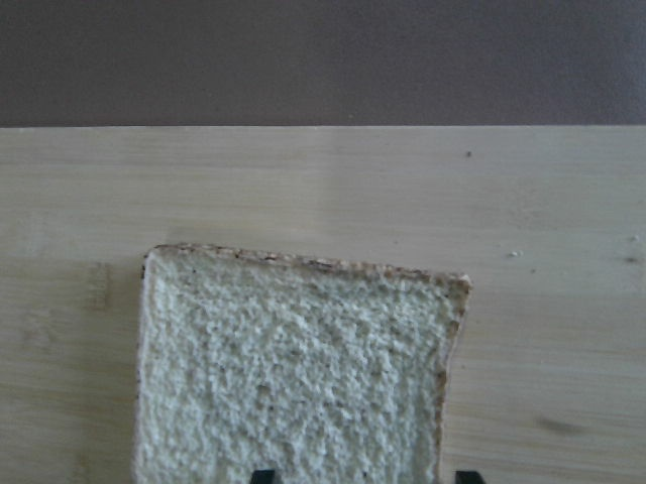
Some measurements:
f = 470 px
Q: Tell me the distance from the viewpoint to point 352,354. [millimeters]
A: 154
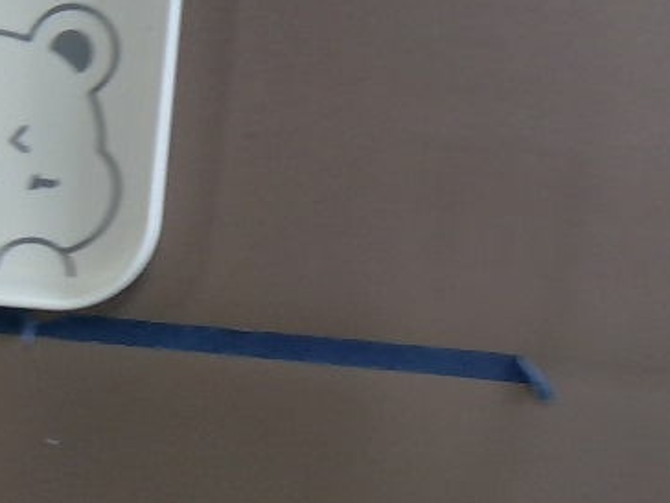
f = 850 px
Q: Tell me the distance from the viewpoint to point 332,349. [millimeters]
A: 304
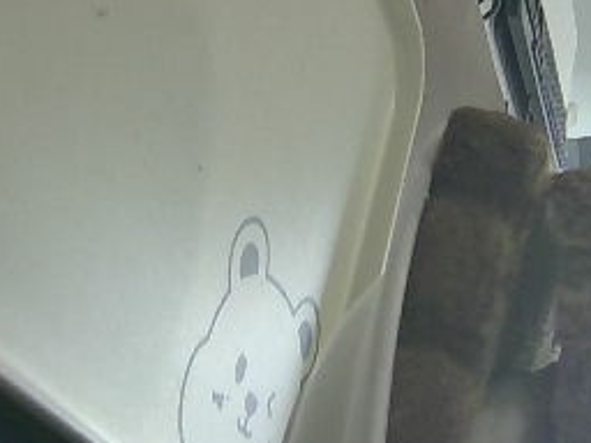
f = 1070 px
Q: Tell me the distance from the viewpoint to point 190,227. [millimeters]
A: 347
